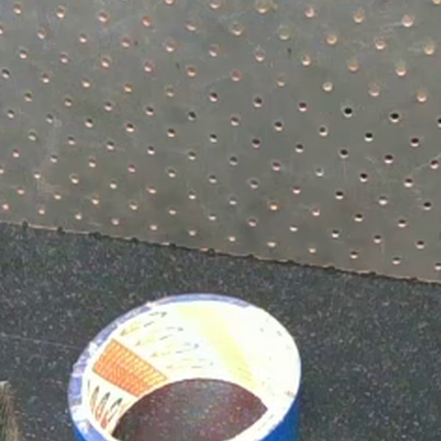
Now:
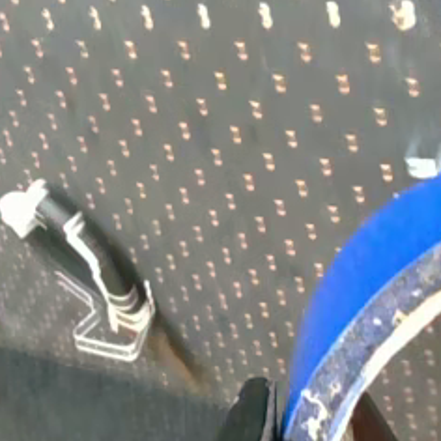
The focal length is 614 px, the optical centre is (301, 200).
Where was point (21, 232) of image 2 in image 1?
out of view
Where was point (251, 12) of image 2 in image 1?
out of view
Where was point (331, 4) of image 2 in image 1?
out of view
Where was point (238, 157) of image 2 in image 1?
out of view
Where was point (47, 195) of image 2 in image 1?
out of view
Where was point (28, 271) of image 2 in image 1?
out of view
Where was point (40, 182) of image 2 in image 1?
out of view
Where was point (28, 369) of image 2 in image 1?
out of view
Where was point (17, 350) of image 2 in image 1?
out of view
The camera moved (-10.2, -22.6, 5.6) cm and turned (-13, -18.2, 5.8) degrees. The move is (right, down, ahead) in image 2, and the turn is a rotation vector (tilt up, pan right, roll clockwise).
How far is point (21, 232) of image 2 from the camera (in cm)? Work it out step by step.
Same point in image 1: out of view, so can't triangulate
Depth by eye ≈ 35.3 cm
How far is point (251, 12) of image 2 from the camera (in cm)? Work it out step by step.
Same point in image 1: out of view, so can't triangulate
Depth by eye ≈ 22.2 cm
